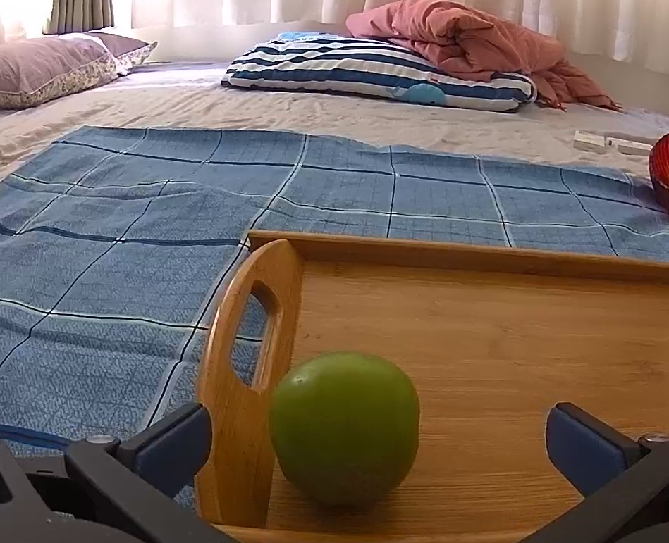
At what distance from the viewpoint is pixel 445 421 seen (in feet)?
0.770

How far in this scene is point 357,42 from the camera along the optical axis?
115.1 centimetres

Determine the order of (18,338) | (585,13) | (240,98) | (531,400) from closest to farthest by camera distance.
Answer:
(531,400), (18,338), (240,98), (585,13)

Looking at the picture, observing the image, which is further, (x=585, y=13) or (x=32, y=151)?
(x=585, y=13)

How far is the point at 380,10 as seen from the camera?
1.182 m

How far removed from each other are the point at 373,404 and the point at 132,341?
0.553ft

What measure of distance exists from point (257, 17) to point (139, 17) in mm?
399

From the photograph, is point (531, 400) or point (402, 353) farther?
point (402, 353)

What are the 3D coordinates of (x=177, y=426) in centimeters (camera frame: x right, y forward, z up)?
(-3.8, 11.8, -3.6)

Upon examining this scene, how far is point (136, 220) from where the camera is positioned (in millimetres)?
421

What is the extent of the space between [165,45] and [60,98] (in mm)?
545

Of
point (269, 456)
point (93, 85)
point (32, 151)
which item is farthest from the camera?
point (93, 85)

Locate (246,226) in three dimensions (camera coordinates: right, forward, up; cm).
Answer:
(-6.9, 40.4, 3.5)

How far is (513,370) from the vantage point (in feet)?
0.886

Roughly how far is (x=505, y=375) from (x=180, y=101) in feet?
2.892

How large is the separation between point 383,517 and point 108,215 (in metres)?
0.354

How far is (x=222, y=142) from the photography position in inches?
24.13

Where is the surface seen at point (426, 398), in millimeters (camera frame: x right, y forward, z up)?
(44, 248, -62)

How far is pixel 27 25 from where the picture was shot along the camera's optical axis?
122.6 cm

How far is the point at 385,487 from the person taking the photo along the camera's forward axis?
17.2cm

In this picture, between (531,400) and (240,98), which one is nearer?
(531,400)

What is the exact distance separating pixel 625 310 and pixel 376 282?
0.580ft

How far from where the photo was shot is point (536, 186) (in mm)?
576
